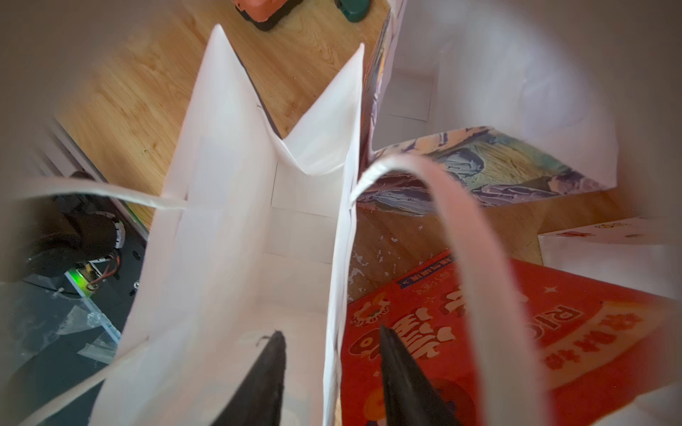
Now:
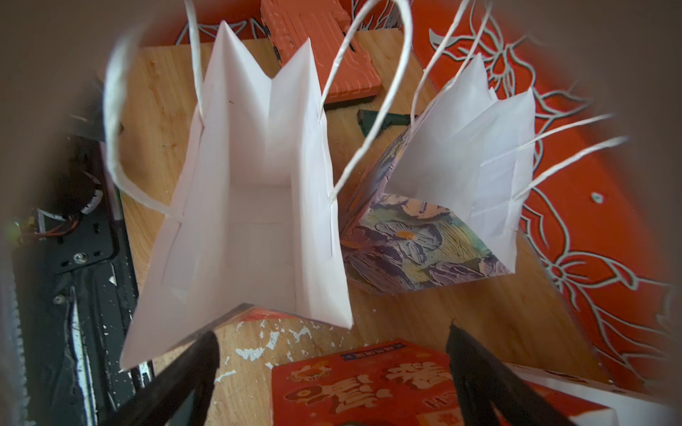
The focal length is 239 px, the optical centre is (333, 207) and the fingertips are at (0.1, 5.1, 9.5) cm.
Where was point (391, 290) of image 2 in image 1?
[432, 212]
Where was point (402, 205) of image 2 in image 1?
[409, 150]
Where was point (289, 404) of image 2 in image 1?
[354, 361]
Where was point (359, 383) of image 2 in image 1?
[418, 322]
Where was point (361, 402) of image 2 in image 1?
[423, 350]
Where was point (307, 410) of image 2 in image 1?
[371, 368]
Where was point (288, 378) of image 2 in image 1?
[352, 323]
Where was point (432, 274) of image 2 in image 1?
[478, 197]
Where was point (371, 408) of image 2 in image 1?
[433, 358]
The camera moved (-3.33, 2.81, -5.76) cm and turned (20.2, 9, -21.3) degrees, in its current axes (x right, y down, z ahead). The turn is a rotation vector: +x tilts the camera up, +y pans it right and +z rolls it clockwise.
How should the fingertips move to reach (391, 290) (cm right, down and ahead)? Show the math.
Match in image 1: (432, 212)
Lens distortion: small, but non-square pixels can throw off triangulation
Estimated depth ≈ 31.9 cm
Right of the camera ≈ 7.7 cm
Down from the camera ≈ 10.3 cm
From the fingertips = (right, down, depth) - fingertips = (7.7, 10.3, 31.9) - (0.1, 5.1, 9.5) = (7.6, 5.2, 22.4) cm
Is that point where the fingertips would close? no
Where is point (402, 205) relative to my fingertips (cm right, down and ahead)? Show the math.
Match in image 1: (409, 150)
Lens distortion: small
Corrected for the turn = (409, 150) rotated by (-20.2, -9, 21.3) degrees = (369, 258)
Disparity in y = 258 - 205 = 53 px
Pixels from centre = 258 - 207 = 51 px
Depth = (focal length × move down - pixels from centre × move ahead) / disparity = (239 × 2.81 - 51 × (-5.76)) / 53 = (671.59 - (-293.76)) / 53 = 965.35 / 53 = 18.2 cm
Right of the camera = (x - centre x) × depth / focal length = (402 - 333) × 18.2 / 239 = 5.3 cm
Down from the camera = (y - centre y) × depth / focal length = (205 - 207) × 18.2 / 239 = -0.2 cm
From the fingertips = (right, down, depth) - fingertips = (5.3, -0.2, 18.2) - (0.1, 5.1, 9.5) = (5.2, -5.3, 8.7) cm
Is that point where the fingertips would close? no
